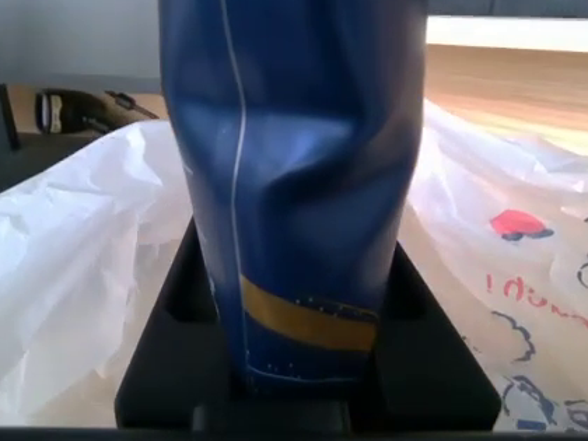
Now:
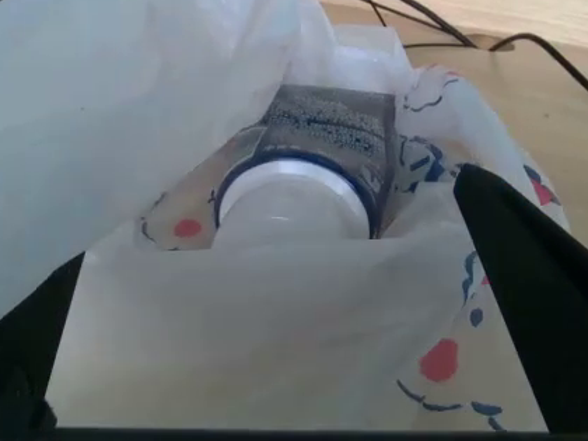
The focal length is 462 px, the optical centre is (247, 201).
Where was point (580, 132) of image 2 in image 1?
out of view
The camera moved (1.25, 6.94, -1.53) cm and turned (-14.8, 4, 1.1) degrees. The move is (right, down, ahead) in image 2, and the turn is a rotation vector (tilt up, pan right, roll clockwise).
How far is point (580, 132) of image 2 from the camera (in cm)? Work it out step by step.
Match in image 1: out of view, so can't triangulate
Estimated depth ≈ 30.8 cm
